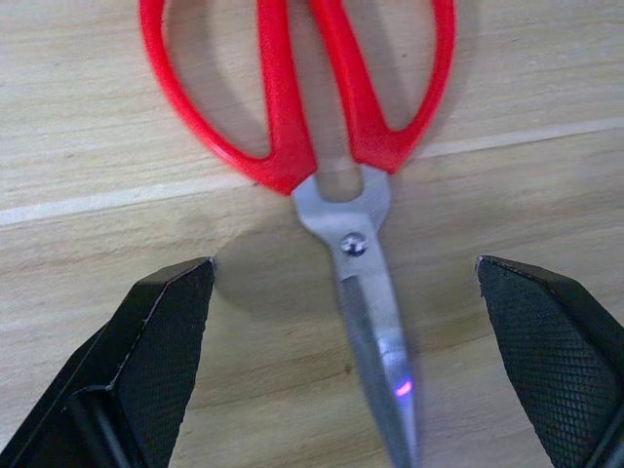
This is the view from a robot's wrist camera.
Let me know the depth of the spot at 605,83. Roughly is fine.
12 cm

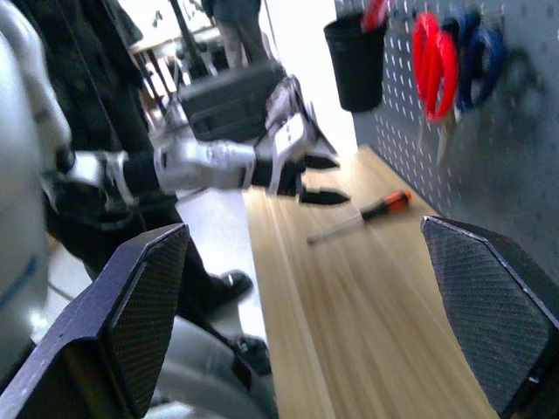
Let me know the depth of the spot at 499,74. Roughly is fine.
31 cm

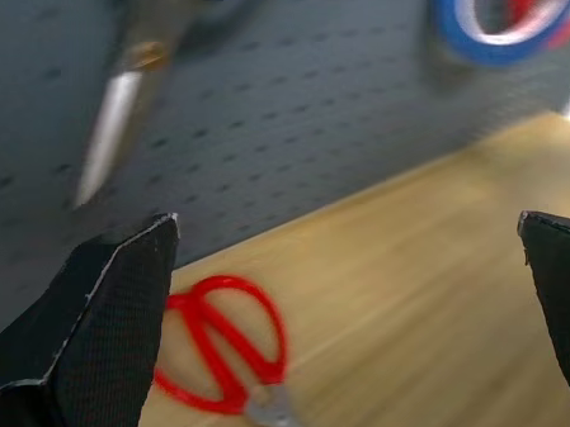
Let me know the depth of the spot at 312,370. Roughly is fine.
30 cm

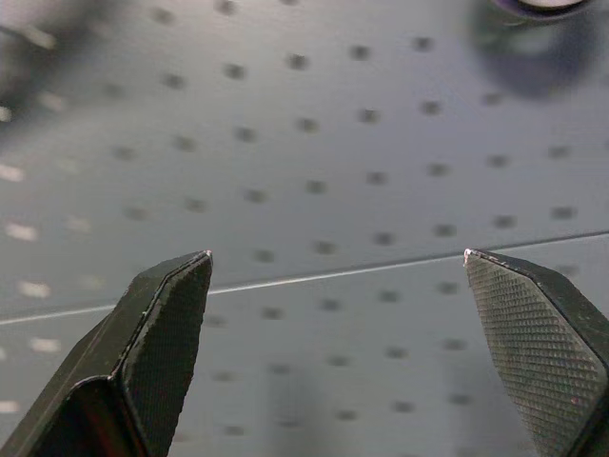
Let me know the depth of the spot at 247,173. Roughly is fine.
16 cm

